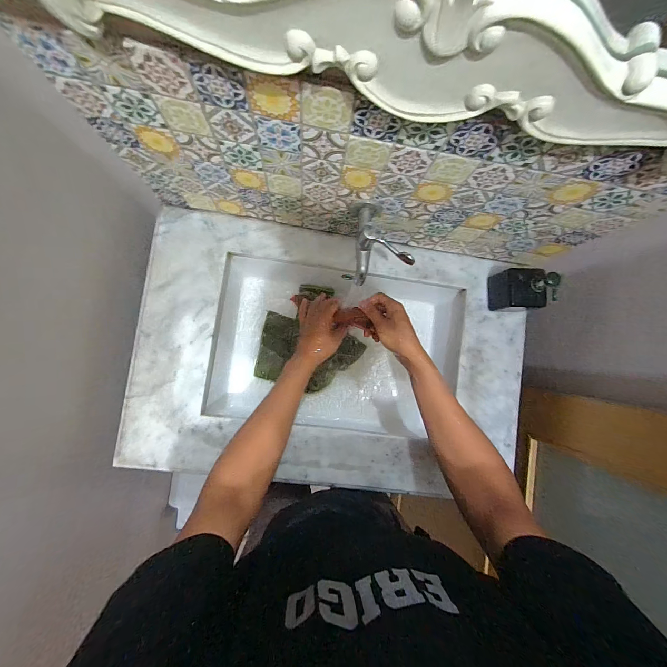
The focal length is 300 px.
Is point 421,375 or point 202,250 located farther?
point 202,250

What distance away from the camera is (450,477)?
42.5 cm

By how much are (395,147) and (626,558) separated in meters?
0.694

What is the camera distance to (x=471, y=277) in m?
0.583

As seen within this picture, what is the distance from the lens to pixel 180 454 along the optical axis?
51.7 cm

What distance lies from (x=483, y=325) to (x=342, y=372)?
1.005 ft

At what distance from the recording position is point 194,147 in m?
0.371

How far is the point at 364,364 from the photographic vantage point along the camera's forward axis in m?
0.696

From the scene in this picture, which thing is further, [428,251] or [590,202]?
[428,251]

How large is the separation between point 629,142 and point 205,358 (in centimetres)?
59.3

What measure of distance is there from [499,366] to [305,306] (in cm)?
39.4

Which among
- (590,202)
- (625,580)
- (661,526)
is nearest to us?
(590,202)

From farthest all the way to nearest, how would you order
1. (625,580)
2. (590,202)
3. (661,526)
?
1. (625,580)
2. (661,526)
3. (590,202)

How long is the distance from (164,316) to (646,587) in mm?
864

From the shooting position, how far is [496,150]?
307mm

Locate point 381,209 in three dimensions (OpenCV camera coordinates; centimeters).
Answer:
(7.0, -18.3, 44.9)

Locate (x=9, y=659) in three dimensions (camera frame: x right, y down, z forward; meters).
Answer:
(-0.442, 0.445, 0.416)

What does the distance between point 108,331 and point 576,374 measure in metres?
0.896

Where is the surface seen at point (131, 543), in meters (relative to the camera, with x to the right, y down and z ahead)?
(-0.400, 0.415, 0.603)

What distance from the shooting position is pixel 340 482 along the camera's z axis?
53.9cm

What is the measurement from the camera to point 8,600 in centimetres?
41.7

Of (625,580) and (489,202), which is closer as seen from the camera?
(489,202)

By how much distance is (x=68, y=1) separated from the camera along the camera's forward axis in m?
0.201
